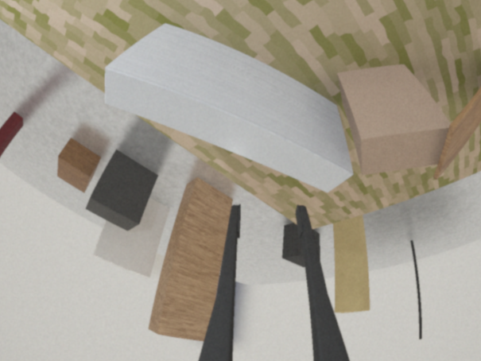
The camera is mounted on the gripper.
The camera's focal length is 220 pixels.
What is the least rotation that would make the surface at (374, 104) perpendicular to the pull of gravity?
90 degrees.
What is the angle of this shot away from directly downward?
54 degrees.
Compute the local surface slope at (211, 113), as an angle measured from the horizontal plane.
0 degrees.
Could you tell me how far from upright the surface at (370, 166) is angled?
90 degrees.
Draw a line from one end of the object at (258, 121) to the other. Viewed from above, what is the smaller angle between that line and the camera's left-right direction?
24 degrees.
